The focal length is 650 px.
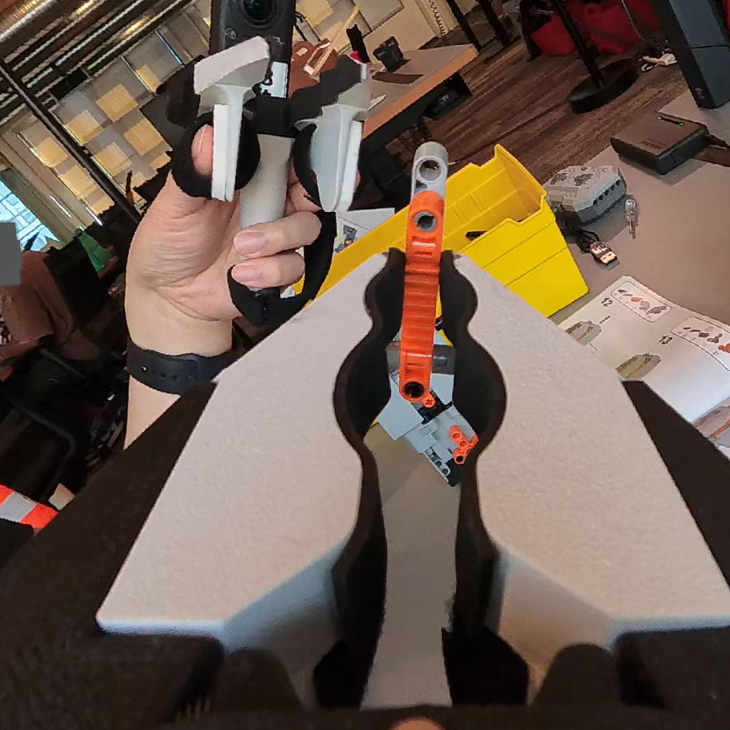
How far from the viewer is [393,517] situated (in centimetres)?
48.2

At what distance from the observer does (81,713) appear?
0.206ft

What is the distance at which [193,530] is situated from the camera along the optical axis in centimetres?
7.7

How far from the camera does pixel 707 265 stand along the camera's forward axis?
18.03 inches

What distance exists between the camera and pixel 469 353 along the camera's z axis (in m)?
0.100

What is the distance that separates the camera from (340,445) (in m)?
0.086

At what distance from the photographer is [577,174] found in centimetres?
64.0

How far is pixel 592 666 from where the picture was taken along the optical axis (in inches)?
2.37

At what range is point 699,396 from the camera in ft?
1.185
